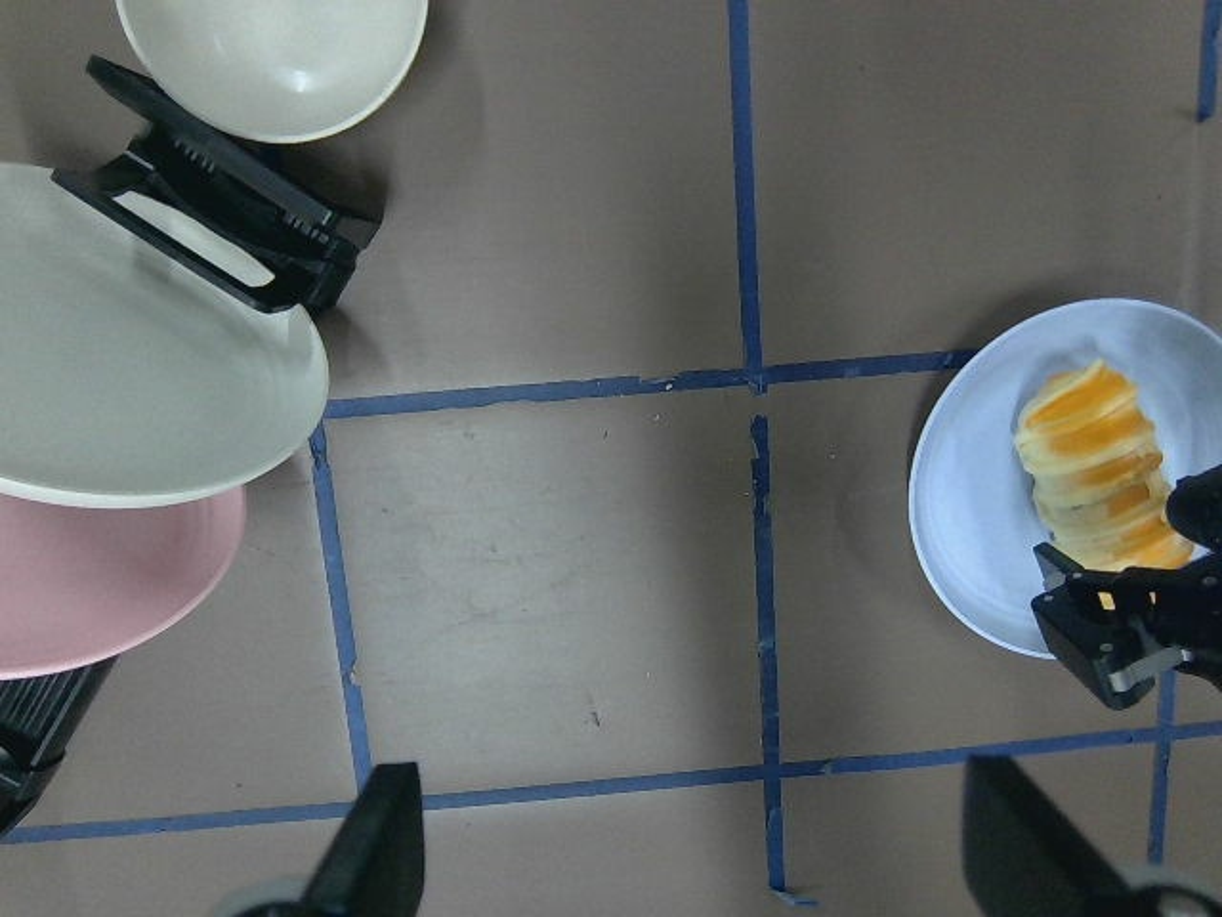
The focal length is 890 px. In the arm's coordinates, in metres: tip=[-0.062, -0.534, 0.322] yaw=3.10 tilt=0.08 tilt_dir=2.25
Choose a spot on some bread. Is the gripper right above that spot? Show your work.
Bread: at (1083, 438)
Spot straight below the gripper: (611, 463)
Gap right in the image ≈ 0.241 m
Gap up in the image ≈ 0.013 m
Image right, in the arm's axes = (cos(yaw), sin(yaw)) = (cos(3.10), sin(3.10)) = (-0.999, 0.042)
Image up, in the arm's axes = (-sin(yaw), cos(yaw)) = (-0.042, -0.999)
Move = gap right · image right + gap up · image up = 0.241 · (-0.999, 0.042) + 0.013 · (-0.042, -0.999) = (-0.241, -0.003) m
New position = tip + move = (-0.062, -0.534) + (-0.241, -0.003) = (-0.303, -0.537) m
Distance to move = √((-0.241)² + (-0.003)²) = 0.241 m
Lined up (within 0.02 m)? 0.241 ≥ 0.02, so no
